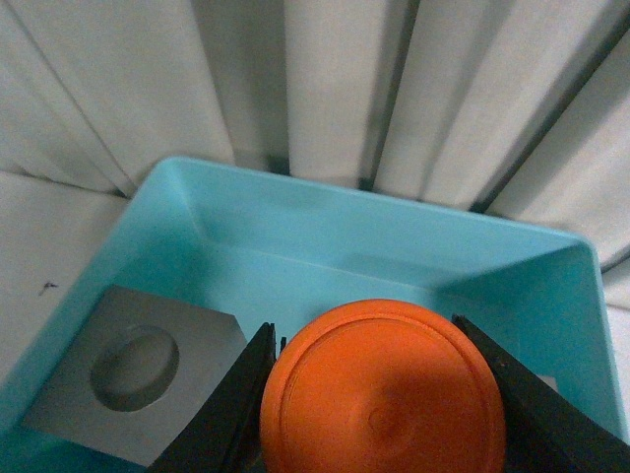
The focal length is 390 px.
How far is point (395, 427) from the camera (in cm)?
7.5
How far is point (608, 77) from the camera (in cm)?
18.1
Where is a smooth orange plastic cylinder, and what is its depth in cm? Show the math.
Location: (383, 392)
Edge pixels: (265, 386), (497, 386)
Span in the image = 497 − 265 = 232 px
Real span ≈ 4.4 cm
Depth = focal length × real span ÷ span in the image = 390 × 4.4 ÷ 232 = 7.4 cm
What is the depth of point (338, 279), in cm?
36.3
